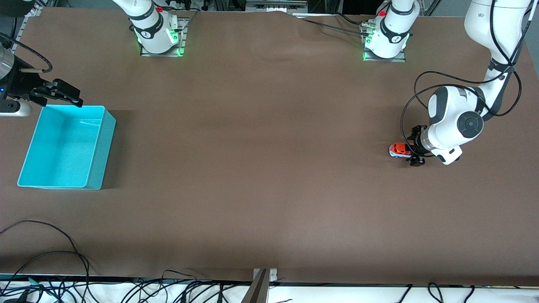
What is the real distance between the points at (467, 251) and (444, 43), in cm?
90.9
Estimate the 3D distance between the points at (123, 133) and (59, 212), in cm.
37.0
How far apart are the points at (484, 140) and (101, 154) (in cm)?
154.0
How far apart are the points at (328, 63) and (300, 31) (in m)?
0.198
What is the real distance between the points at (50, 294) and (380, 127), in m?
1.355
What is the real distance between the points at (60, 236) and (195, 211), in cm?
49.5
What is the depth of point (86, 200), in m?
1.045
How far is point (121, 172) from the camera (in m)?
1.078
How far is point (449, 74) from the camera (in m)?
1.222
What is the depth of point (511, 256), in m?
0.987
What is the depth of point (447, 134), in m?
0.753
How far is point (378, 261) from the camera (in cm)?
97.4
